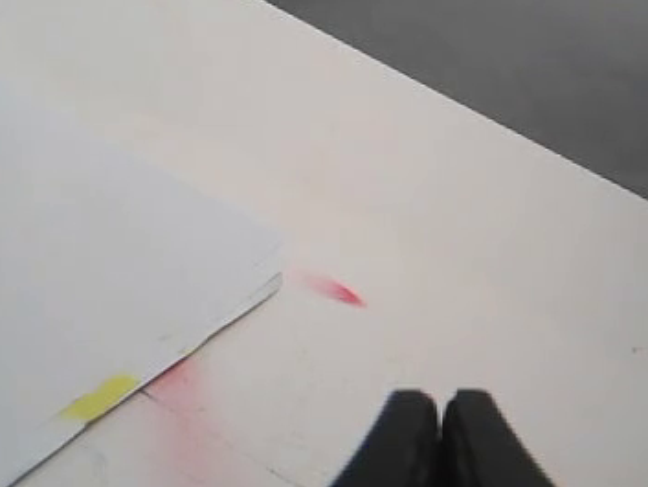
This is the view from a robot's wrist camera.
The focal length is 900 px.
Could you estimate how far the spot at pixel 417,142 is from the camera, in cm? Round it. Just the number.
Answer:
61
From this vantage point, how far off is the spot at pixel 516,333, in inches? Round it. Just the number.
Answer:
18
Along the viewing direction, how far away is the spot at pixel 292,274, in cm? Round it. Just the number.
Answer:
45
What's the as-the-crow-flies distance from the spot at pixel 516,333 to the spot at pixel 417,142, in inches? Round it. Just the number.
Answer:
8
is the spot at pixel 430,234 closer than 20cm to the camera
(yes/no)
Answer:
no
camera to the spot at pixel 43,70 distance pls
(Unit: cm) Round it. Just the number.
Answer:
54
